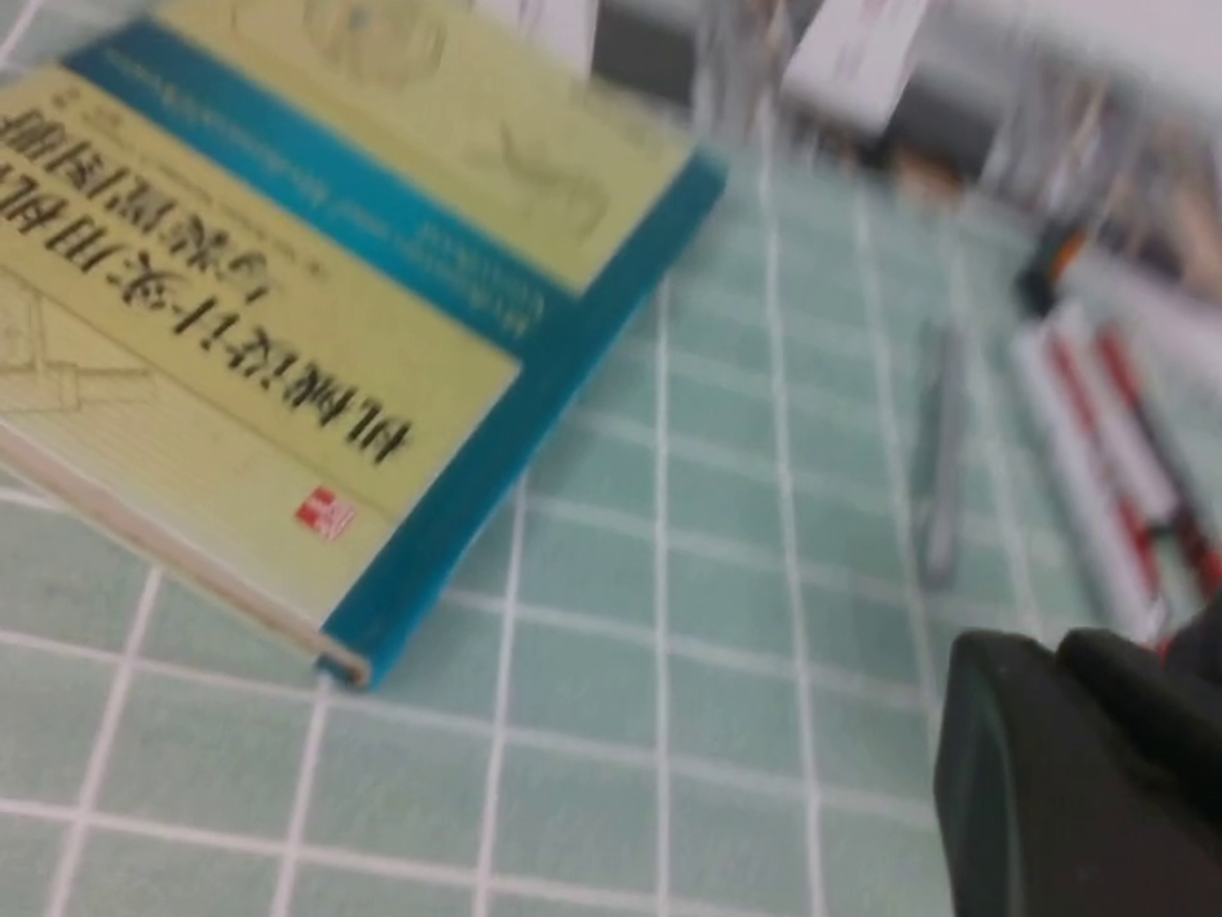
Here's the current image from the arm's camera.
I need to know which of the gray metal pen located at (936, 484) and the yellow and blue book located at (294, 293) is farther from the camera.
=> It would be the gray metal pen.
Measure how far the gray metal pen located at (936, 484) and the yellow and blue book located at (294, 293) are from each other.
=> roughly 9.4 in
